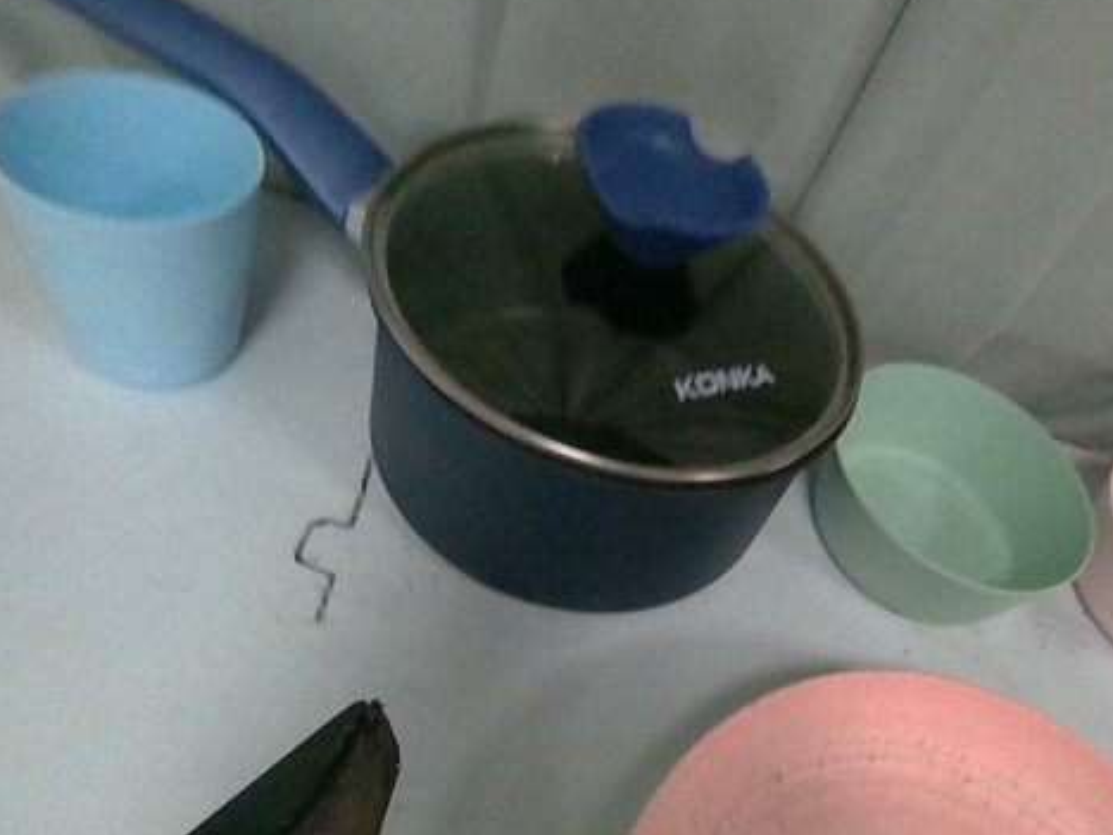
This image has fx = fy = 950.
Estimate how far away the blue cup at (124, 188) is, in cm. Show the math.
Actual span ~ 10.1 cm
Edges: (124, 72), (124, 381)
Span in pixels = 381 - 72 = 309 px
Distance = focal length * actual span / span in pixels = 950 * 10.1 / 309 = 31.1 cm
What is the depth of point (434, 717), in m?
0.298
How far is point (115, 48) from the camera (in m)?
0.345
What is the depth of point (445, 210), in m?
0.311
